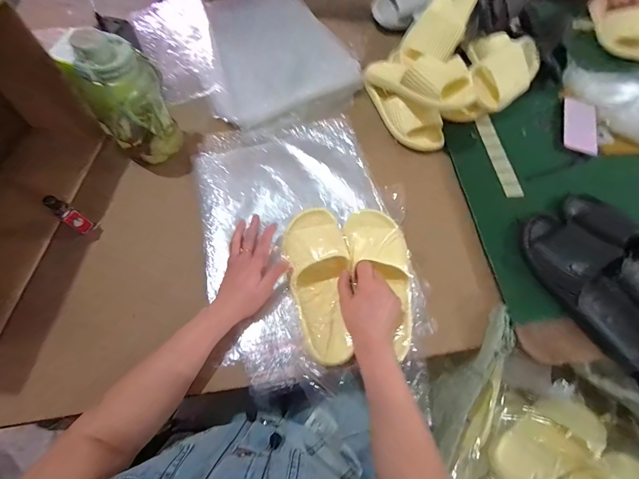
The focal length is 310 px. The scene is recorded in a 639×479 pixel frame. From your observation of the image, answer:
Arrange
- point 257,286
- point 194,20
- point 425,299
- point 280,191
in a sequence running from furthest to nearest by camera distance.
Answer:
1. point 194,20
2. point 280,191
3. point 425,299
4. point 257,286

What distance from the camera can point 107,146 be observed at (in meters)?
0.577

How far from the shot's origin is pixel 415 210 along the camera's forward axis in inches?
24.13

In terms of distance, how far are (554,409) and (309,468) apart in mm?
593

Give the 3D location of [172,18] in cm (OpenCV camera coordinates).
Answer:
(-32.3, -48.7, 67.9)

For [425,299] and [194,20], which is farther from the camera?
[194,20]

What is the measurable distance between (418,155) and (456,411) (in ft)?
1.582

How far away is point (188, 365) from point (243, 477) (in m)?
0.187

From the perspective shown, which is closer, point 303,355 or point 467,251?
point 303,355

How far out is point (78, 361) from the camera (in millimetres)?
491

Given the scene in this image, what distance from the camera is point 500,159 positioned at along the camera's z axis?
2.112 feet

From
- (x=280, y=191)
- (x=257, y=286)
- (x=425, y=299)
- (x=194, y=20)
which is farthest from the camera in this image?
(x=194, y=20)

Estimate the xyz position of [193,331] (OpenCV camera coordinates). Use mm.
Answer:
(-175, 128, 428)

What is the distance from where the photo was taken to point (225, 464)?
279 mm

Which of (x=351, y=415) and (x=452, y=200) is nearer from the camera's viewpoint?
(x=351, y=415)

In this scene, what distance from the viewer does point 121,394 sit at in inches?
14.80

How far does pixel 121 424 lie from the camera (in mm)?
366

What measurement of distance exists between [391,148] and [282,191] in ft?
0.849

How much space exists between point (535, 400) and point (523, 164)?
19.41 inches

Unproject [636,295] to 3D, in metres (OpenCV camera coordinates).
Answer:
(0.516, 0.091, 0.502)

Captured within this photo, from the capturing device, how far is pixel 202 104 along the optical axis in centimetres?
60.0

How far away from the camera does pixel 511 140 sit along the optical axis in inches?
25.99

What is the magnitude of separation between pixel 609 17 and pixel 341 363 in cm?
115.2
